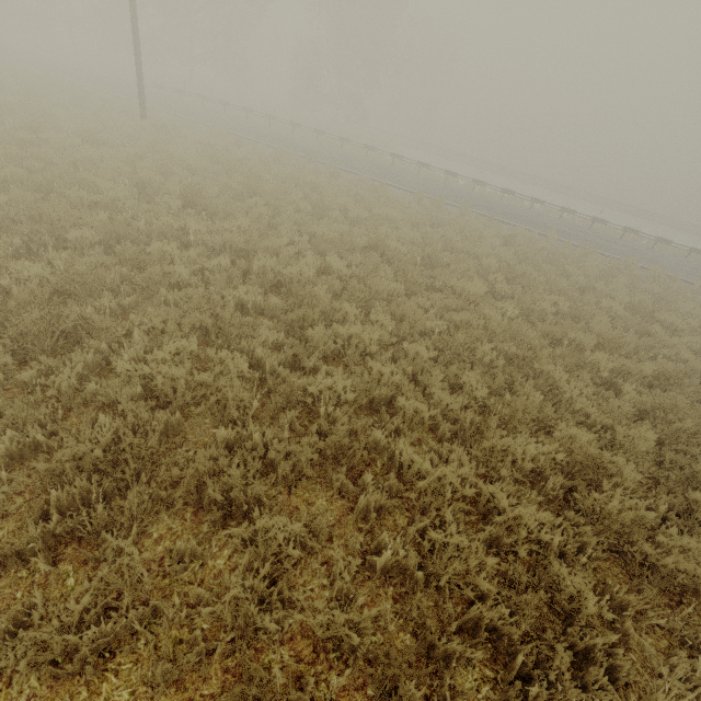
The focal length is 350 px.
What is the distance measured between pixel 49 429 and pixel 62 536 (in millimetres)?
1083

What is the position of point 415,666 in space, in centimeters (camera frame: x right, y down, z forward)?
(52, 251, 278)

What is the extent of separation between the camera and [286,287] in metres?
7.00

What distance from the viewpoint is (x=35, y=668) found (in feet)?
7.30

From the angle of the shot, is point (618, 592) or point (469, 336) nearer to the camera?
point (618, 592)

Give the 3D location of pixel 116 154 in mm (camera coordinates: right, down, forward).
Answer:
(-7376, -6166, 11055)

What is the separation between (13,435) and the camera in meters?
3.24

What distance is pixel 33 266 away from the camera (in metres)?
5.09

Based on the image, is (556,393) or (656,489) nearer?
(656,489)

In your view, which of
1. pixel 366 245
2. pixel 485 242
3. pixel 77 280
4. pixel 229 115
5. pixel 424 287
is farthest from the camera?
pixel 229 115

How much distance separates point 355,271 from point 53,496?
6617 mm

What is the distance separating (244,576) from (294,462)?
1169 millimetres

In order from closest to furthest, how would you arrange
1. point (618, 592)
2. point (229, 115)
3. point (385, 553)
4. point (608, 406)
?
point (385, 553)
point (618, 592)
point (608, 406)
point (229, 115)

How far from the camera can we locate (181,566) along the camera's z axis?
282cm

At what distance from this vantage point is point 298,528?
113 inches

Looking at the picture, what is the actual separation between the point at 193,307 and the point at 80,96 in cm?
1929

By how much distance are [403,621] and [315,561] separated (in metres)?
0.90

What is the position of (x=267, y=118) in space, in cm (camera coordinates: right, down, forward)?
(-669, -1873, 2834)

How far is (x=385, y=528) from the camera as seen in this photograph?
3637 millimetres

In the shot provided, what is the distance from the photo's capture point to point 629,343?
8.37 meters

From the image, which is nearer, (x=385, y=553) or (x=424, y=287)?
(x=385, y=553)

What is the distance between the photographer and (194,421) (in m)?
4.14
